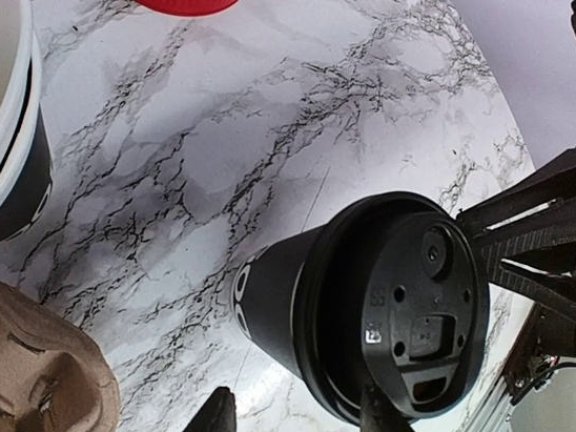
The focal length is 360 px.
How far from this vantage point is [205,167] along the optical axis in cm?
20.4

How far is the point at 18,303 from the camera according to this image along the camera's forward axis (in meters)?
0.110

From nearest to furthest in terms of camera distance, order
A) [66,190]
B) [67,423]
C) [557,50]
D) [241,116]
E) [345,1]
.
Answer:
[67,423] → [66,190] → [241,116] → [345,1] → [557,50]

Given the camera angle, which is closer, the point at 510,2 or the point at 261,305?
the point at 261,305

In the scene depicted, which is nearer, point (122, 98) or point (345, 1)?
point (122, 98)

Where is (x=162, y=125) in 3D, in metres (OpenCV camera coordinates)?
(-0.074, -0.053, 0.195)

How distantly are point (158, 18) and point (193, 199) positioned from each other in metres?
0.125

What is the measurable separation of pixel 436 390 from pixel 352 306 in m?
0.048

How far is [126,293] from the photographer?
174mm

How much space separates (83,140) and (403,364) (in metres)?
0.187

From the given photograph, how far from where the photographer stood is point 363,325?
0.091m

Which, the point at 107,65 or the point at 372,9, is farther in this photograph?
the point at 372,9

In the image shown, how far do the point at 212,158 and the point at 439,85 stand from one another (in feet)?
0.836

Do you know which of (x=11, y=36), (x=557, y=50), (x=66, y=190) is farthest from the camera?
(x=557, y=50)

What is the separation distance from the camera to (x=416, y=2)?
33.7 cm

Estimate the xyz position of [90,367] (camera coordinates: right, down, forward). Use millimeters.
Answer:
(-83, 63, 124)

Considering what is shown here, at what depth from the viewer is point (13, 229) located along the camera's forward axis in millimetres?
116

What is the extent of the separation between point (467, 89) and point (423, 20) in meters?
0.094

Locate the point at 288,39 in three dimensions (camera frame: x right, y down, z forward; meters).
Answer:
(0.000, -0.132, 0.244)

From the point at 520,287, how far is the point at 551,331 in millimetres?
336

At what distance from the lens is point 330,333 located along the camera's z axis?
99mm

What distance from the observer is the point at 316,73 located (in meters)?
0.252

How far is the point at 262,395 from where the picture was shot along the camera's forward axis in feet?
0.658
